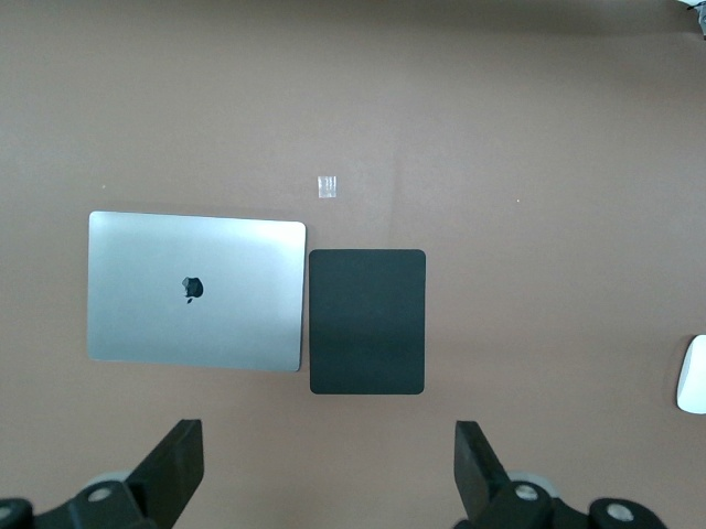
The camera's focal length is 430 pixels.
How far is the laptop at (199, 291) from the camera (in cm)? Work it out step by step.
Physical span ≈ 30.2 cm
Endpoints: (88, 285), (303, 297)
Apparent span = √((303 - 88)² + (297 - 285)²) = 215 px
Distance from the camera = focal length · physical span / apparent span = 430 · 30.2 / 215 = 60.4 cm
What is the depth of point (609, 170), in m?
0.577
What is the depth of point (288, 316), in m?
0.594
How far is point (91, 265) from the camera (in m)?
0.591
